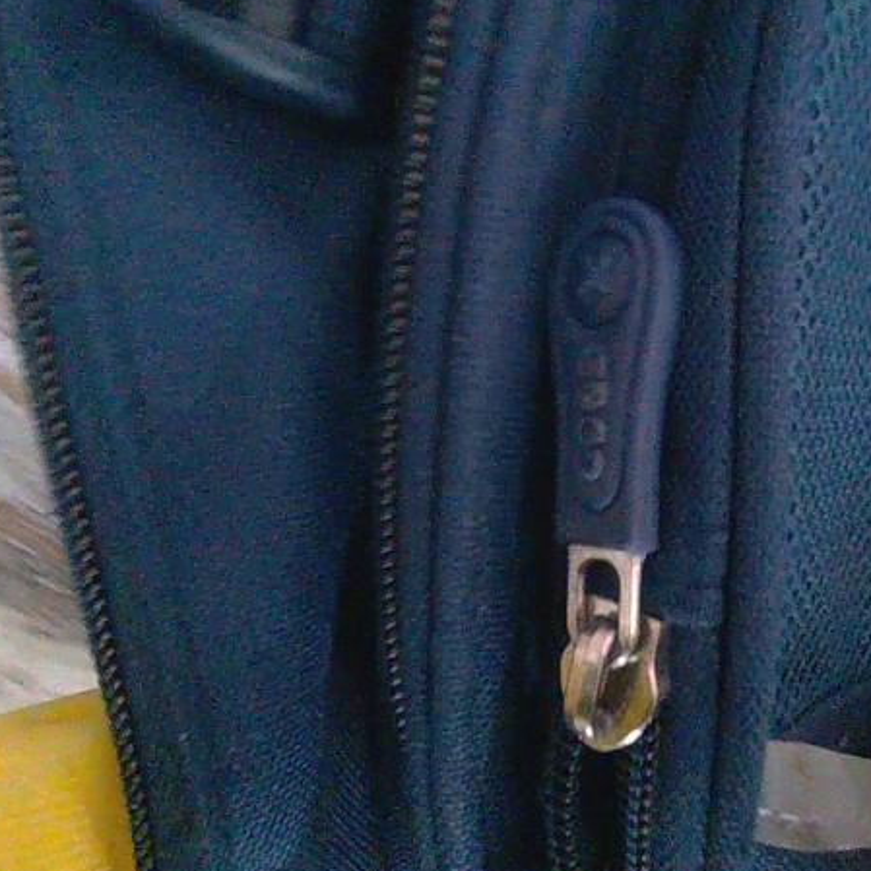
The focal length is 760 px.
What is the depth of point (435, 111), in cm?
7.1
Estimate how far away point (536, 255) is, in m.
0.075
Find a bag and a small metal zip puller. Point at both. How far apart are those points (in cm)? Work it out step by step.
Bag: pixel (697, 303), depth ≈ 7.2 cm
Small metal zip puller: pixel (619, 270), depth ≈ 7.1 cm
Offset in the image plane ≈ 0.8 cm
Depth offset = 7.2 - 7.1 = 0.1 cm
Distance = √(offset in the image plane² + depth offset²) = √(0.8² + 0.1²) = 0.8 cm
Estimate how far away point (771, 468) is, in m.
0.073
